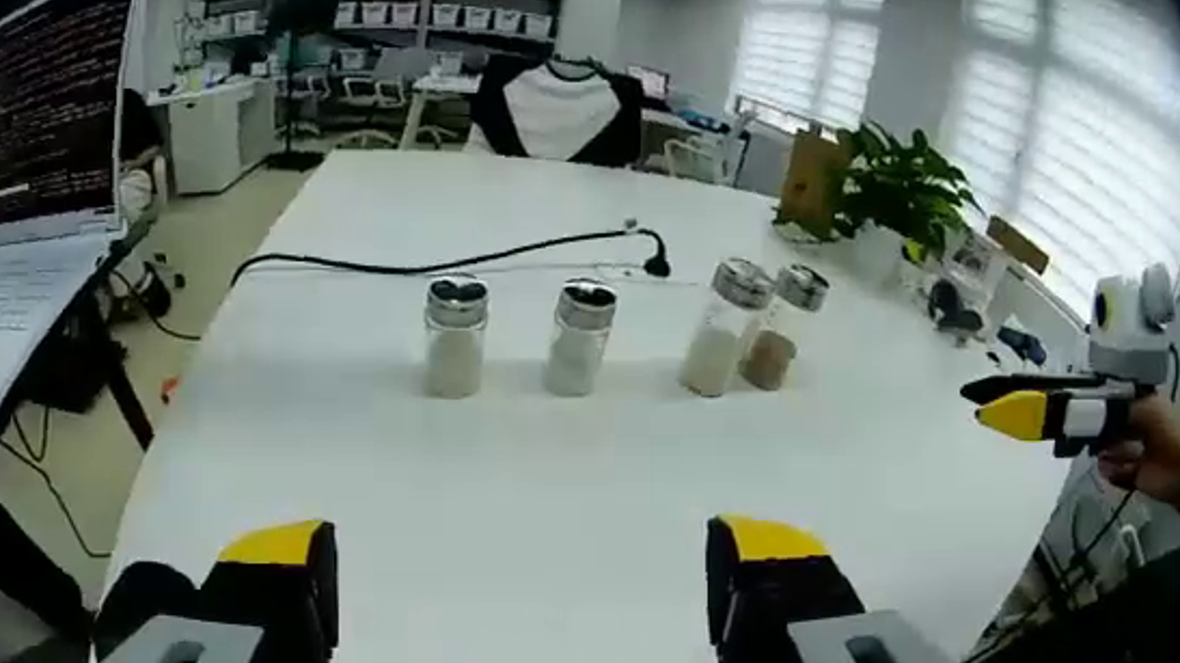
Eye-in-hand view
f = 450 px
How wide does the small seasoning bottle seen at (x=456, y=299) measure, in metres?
0.039 metres
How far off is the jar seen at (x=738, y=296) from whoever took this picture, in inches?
13.7 inches
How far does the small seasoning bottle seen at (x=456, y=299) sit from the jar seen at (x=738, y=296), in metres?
0.227 metres
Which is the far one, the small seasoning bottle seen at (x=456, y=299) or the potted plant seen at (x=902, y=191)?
the potted plant
